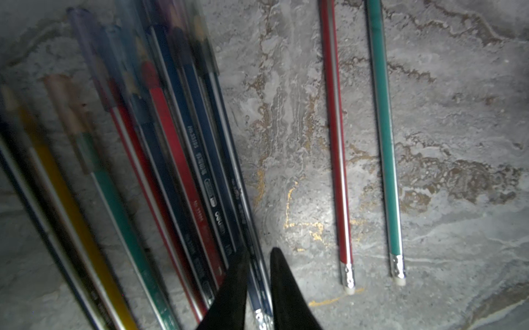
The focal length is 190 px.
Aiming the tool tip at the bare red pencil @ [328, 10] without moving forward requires four centimetres right and eleven centimetres up.
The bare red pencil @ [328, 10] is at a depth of eleven centimetres.
